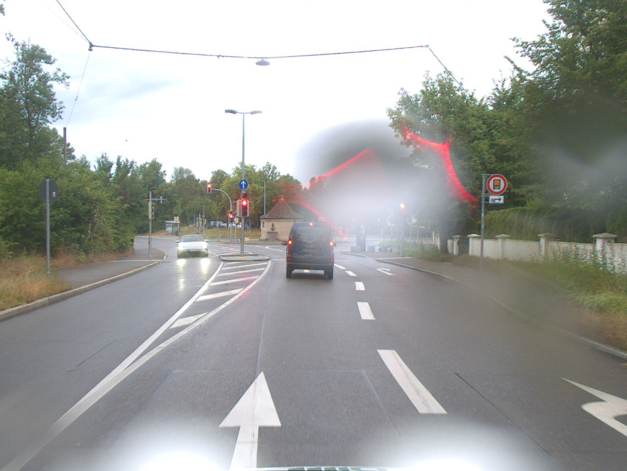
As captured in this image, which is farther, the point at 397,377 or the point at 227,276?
the point at 227,276

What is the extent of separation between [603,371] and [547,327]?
371 centimetres

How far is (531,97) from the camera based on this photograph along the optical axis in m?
21.8

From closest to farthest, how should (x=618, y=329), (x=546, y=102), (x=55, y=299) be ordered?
(x=618, y=329) → (x=55, y=299) → (x=546, y=102)

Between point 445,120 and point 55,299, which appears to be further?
point 445,120

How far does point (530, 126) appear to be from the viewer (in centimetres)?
2209

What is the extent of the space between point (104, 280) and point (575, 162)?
49.9 feet

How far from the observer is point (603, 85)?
1808 cm

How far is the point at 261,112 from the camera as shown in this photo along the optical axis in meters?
37.6

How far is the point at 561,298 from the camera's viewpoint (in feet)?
35.3

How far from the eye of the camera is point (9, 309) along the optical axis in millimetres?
12493

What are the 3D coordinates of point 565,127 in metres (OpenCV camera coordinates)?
(7.10, -2.90, 17.90)

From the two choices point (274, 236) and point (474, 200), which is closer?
point (474, 200)

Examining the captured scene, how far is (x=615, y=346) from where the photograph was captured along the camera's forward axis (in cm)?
857

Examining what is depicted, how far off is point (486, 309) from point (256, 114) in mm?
26578

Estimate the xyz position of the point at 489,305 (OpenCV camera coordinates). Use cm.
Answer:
(389, 147, 1407)

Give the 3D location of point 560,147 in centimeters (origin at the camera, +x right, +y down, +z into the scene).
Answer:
(799, -271, 2057)

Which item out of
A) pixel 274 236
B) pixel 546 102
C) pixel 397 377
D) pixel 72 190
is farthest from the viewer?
pixel 274 236

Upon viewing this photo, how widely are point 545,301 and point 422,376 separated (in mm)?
5516

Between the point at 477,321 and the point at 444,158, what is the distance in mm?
21060

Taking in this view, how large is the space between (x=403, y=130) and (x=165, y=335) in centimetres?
2448

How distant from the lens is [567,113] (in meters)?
22.0

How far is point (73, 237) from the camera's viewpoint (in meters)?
31.4
